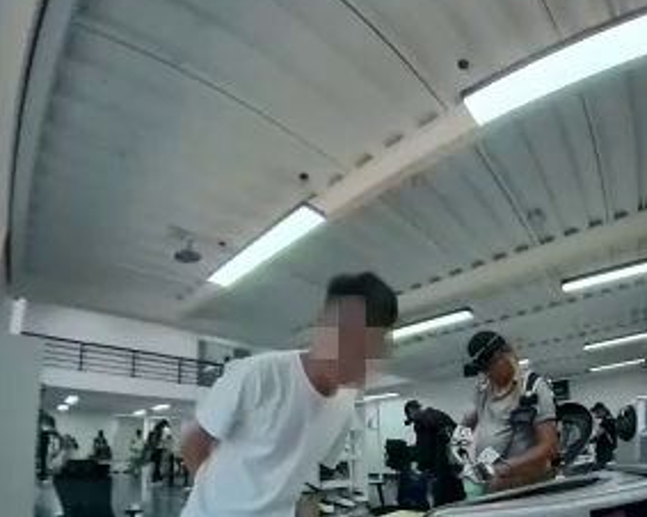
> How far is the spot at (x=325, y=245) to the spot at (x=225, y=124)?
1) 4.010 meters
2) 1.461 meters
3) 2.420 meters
2
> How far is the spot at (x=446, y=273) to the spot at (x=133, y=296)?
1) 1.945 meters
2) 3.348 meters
2
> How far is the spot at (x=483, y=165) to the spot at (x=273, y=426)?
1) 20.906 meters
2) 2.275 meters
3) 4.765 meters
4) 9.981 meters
2
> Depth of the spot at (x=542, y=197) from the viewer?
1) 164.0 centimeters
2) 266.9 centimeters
2
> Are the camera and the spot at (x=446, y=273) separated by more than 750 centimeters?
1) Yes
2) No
2
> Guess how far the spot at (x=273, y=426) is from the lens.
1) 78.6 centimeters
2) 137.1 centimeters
1
